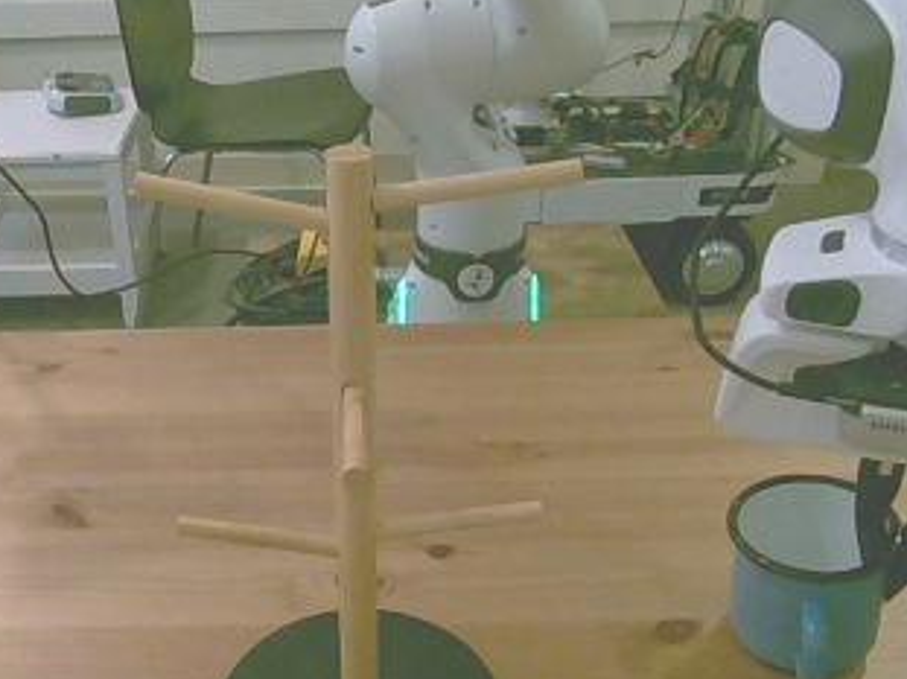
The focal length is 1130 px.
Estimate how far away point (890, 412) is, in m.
0.55
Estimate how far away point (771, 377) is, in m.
0.56
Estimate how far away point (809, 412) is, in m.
0.56
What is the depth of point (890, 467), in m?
0.57
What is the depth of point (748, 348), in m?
0.55
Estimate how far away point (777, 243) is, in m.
0.55
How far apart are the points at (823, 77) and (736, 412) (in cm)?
16.7
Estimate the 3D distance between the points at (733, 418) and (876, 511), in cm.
9.0
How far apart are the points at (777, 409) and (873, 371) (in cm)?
4.8
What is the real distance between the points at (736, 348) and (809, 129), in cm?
10.6
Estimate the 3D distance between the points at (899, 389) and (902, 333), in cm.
4.9
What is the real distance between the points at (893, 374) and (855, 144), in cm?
11.3
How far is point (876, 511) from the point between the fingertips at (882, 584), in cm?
5.9
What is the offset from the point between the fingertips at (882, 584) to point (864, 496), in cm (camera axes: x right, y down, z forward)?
-2.8, -5.1, -3.7
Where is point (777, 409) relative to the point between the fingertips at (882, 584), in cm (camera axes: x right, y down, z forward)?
-7.9, -9.6, -5.1
